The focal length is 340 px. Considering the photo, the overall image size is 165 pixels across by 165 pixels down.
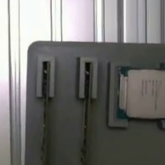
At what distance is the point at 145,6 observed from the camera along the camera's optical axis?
12.86 inches

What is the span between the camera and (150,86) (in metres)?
0.303

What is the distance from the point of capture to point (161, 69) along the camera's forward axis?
30.9 cm

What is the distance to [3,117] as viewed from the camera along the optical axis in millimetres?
309

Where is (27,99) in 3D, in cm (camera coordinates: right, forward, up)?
(-5.0, 30.2, -1.5)

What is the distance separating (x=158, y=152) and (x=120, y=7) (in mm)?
138

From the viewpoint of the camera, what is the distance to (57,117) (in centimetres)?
30.5

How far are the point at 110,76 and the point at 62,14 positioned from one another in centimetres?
7.3

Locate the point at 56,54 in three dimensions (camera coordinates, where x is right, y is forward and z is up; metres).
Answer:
(-0.024, 0.305, 0.025)

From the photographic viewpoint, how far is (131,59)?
31.4 centimetres

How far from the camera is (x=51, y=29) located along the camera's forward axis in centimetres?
31.5

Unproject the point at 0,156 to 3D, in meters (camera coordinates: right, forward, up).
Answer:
(-0.078, 0.309, -0.070)

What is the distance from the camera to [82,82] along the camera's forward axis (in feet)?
0.941

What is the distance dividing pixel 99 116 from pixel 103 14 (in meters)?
0.094

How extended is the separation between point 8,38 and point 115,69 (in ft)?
0.333

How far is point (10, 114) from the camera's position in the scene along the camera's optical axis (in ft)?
1.024
